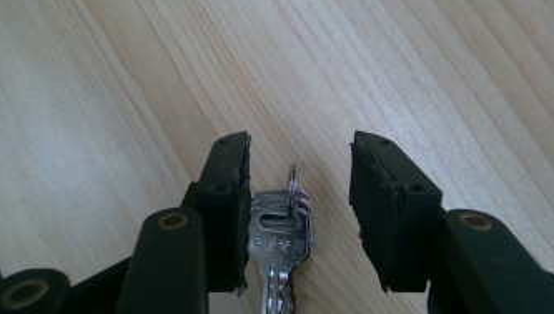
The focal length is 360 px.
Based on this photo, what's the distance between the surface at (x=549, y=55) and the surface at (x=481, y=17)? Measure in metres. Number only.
0.030
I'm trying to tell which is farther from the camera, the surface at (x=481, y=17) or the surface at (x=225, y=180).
surface at (x=481, y=17)
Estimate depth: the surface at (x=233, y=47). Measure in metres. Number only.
0.148
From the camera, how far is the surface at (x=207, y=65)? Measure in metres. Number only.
0.149
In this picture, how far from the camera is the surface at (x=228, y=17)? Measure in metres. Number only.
0.149
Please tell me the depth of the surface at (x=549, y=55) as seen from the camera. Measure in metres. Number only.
0.140
